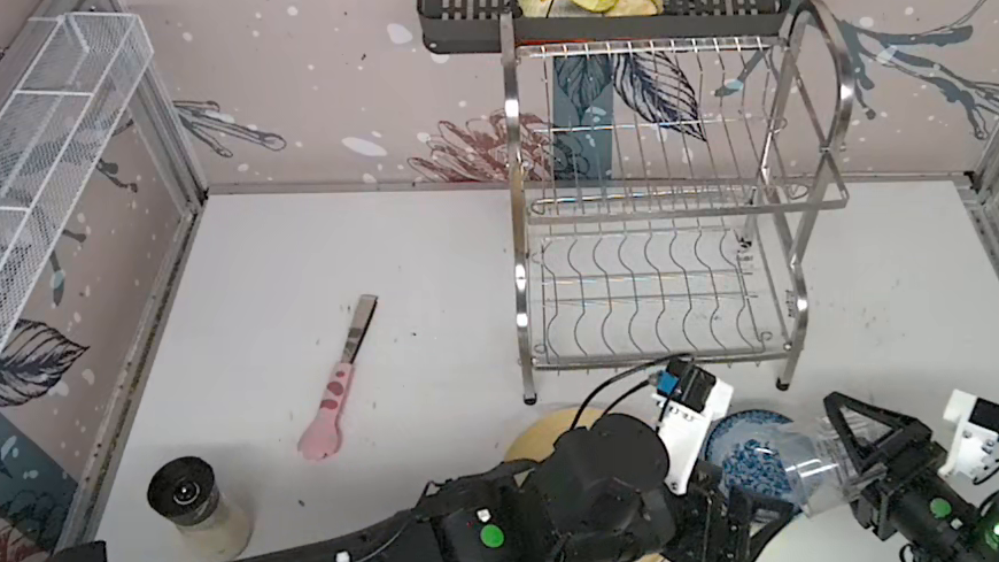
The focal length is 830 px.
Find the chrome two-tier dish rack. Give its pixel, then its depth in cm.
(670, 223), 111.9 cm
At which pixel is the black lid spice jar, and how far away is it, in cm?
(184, 490), 81.2 cm
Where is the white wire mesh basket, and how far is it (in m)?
(1, 191), 0.803 m
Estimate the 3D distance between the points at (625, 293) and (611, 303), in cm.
2.2
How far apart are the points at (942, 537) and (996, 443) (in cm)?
10.5
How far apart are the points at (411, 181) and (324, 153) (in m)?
0.13
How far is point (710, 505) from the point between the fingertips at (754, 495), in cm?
11.2
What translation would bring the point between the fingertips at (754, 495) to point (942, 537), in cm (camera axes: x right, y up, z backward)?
14.4, -2.7, 1.9
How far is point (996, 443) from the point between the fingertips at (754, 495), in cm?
21.7
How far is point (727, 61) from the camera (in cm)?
113.7
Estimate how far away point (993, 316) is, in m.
1.10
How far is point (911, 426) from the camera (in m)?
0.69
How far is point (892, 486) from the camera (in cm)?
66.8
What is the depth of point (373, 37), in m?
1.10
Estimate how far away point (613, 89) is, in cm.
116.6
